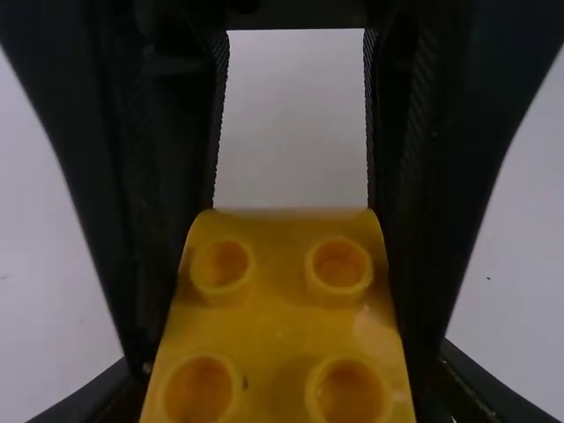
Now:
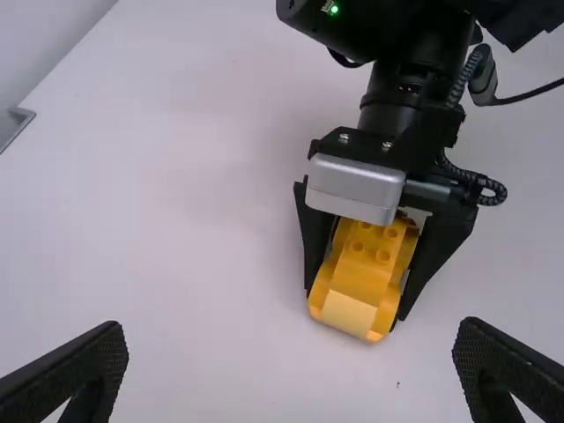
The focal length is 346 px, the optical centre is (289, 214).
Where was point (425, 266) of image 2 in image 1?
moved
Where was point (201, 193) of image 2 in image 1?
out of view
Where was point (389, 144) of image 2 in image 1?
moved
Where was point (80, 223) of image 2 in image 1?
out of view
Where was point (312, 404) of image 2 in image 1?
out of view
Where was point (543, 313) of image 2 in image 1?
out of view
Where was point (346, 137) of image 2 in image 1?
moved
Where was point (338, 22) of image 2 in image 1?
moved
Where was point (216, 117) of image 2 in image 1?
out of view
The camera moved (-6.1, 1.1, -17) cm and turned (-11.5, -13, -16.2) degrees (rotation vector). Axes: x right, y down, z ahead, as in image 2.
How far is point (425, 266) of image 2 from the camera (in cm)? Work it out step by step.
In image 1: it moved, so can't triangulate
Depth by eye ≈ 20.6 cm
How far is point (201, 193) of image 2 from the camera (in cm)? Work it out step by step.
In image 1: out of view, so can't triangulate
Depth by eye ≈ 30.2 cm
